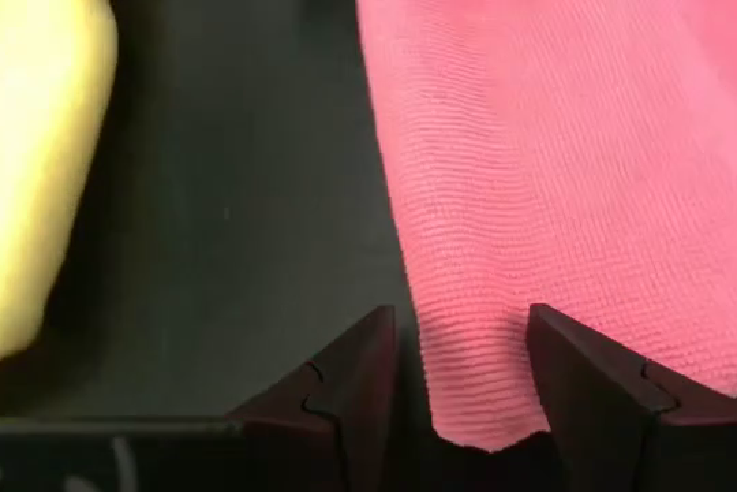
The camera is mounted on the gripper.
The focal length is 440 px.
Input: Checking alignment with the pink cloth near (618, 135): does the arm go left or right?
Output: right
Input: The gripper should point straight at the yellow towel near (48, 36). How far must it move in each in-plane direction?
Output: left by 13.2 centimeters; up by 7.2 centimeters
Input: For this image, determine the depth of the pink cloth.
Output: 13.5 centimeters
Input: Would the gripper still be short of the yellow towel after advancing 8.6 centimeters in the direction it points?
Output: no
